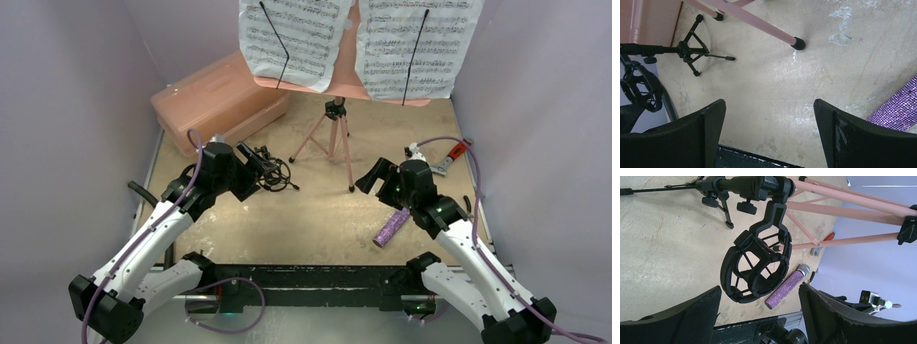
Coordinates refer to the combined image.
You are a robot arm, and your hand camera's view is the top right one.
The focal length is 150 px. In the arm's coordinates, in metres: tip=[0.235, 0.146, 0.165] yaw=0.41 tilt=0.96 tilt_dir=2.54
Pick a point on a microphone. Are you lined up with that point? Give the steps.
Microphone: pixel (900, 105)
Going straight down, the gripper lands at: (821, 86)
Gap right in the image ≈ 0.106 m
Gap up in the image ≈ -0.011 m
Image right, in the arm's axes = (cos(yaw), sin(yaw)) = (cos(0.41), sin(0.41)) = (0.917, 0.399)
Image up, in the arm's axes = (-sin(yaw), cos(yaw)) = (-0.399, 0.917)
Move = gap right × image right + gap up × image up = 0.106 × (0.917, 0.399) + (-0.011) × (-0.399, 0.917) = (0.102, 0.032) m
Goal = tip + move = (0.235, 0.146) + (0.102, 0.032) = (0.337, 0.178) m
Length of the move = √(0.102² + 0.032²) = 0.107 m
Lined up (within 0.02 m)? 0.107 ≥ 0.02, so no
